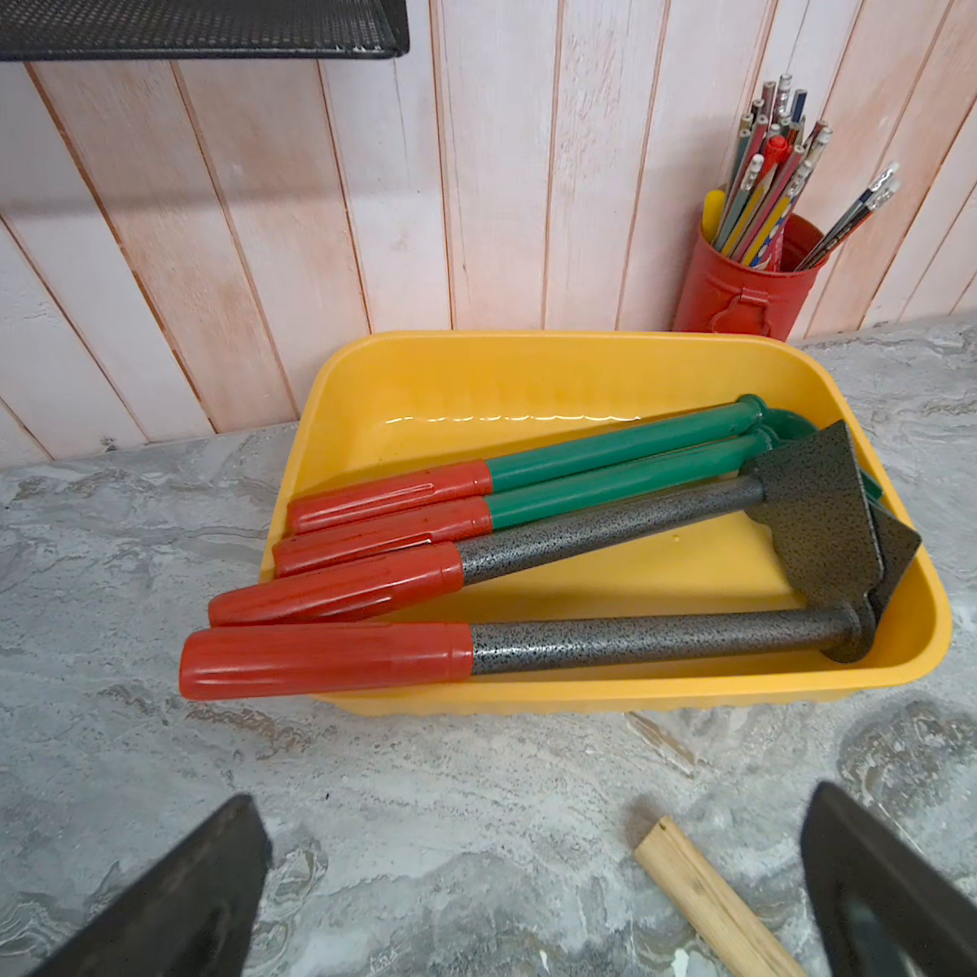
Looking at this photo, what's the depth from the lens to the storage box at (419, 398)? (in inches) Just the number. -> 15.7
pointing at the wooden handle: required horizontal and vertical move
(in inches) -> 3.6 to the right and 7.1 down
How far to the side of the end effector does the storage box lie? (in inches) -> 3.2 to the left
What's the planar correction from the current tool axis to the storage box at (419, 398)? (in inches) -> 3.2 to the left and 1.2 down
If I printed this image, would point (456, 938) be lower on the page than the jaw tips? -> yes
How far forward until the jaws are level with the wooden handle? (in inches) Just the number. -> 2.7
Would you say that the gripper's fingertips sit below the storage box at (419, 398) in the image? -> yes
